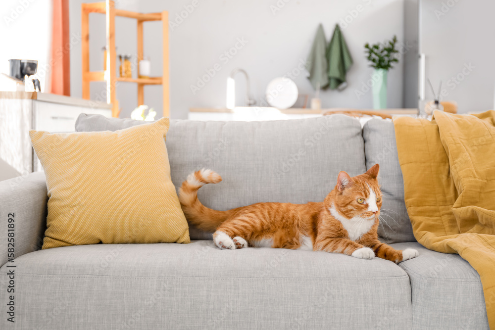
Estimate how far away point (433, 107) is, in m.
2.779
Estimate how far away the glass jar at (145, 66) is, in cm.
354.1
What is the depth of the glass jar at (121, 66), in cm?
342.8
